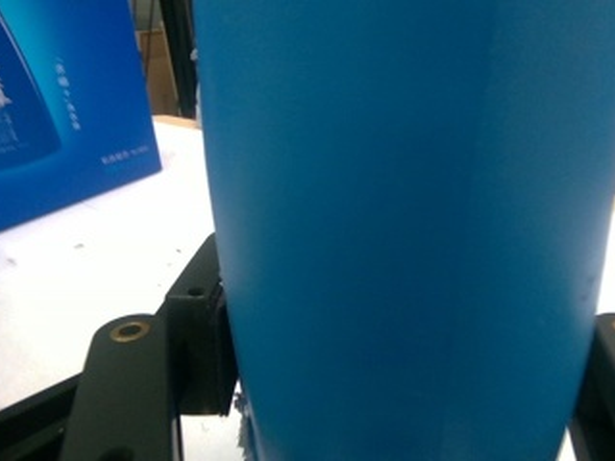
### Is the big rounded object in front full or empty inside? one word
Unknown

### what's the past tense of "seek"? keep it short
sought

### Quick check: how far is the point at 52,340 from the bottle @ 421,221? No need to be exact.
27 cm

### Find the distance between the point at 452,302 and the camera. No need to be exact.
5 cm

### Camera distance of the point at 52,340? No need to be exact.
25 cm

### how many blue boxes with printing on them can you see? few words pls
Just one

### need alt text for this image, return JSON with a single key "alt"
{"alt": "Close-up of a smooth blue cylindrical object between black gripper parts, with a printed blue box on a white surface behind it"}

